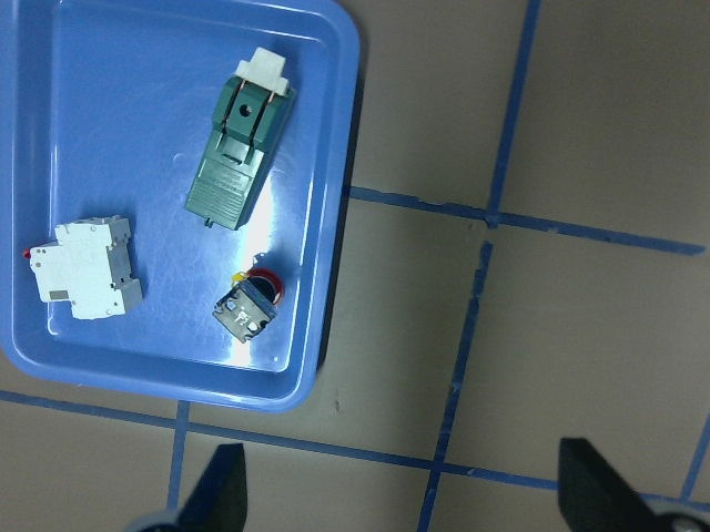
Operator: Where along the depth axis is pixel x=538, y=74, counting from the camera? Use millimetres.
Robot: 381
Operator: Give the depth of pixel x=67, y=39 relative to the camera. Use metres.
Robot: 0.375
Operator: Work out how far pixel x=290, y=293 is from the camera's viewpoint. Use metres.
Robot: 0.419
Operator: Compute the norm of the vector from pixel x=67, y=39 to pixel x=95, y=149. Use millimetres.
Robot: 80
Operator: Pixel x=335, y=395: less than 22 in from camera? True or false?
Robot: true
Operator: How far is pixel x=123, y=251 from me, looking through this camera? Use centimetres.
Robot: 39.3
